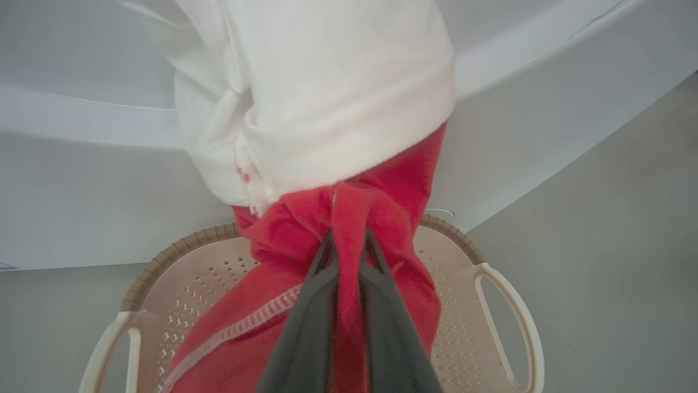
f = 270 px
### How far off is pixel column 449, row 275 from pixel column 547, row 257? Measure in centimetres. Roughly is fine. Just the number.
28

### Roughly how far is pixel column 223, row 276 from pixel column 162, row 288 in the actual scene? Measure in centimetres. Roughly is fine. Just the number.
5

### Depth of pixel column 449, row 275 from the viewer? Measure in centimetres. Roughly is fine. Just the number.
26

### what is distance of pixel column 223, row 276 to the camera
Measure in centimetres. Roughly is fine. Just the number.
21

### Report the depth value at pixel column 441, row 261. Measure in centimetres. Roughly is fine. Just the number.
26

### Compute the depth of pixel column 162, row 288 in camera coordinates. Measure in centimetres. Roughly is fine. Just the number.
20

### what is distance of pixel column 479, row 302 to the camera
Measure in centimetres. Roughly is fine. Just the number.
23

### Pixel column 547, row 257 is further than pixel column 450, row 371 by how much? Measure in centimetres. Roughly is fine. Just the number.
17

